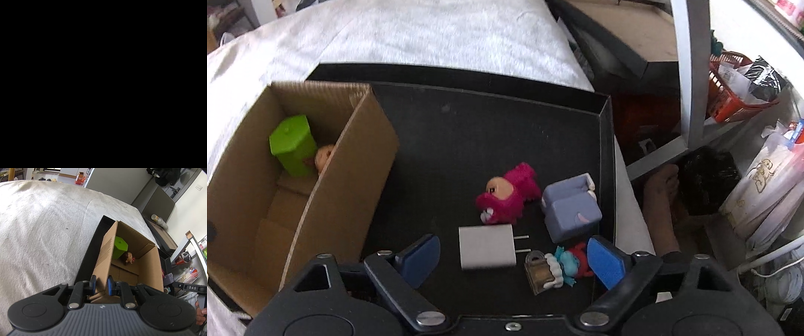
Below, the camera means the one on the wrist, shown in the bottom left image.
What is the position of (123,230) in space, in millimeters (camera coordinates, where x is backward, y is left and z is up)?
(-256, -57, 72)

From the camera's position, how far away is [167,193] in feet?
2.64

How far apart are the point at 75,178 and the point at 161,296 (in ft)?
7.68

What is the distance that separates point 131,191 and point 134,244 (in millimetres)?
1409

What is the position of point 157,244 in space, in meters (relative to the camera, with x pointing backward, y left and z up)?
(-0.578, -0.375, 0.085)

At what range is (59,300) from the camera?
6.7 centimetres

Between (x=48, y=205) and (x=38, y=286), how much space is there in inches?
11.80

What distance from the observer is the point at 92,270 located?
229 millimetres

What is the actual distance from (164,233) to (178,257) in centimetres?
38.8

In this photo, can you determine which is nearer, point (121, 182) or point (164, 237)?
point (164, 237)

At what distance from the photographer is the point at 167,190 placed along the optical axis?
0.81 metres

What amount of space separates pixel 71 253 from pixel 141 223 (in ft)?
1.56

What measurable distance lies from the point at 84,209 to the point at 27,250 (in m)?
0.29

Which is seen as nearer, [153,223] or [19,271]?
[19,271]

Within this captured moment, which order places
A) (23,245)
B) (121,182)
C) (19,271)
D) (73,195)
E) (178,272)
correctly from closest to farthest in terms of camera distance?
(19,271) < (23,245) < (73,195) < (178,272) < (121,182)

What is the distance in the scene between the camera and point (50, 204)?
0.30m

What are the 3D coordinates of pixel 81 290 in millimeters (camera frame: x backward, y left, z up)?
(-83, 19, -30)

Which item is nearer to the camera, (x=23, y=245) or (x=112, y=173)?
(x=23, y=245)

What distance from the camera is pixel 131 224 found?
0.48 meters

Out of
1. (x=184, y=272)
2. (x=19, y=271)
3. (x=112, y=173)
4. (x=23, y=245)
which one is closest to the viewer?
(x=19, y=271)

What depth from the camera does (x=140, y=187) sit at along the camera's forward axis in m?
1.16

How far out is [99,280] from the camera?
0.508 ft

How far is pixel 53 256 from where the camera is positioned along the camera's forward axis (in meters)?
0.21
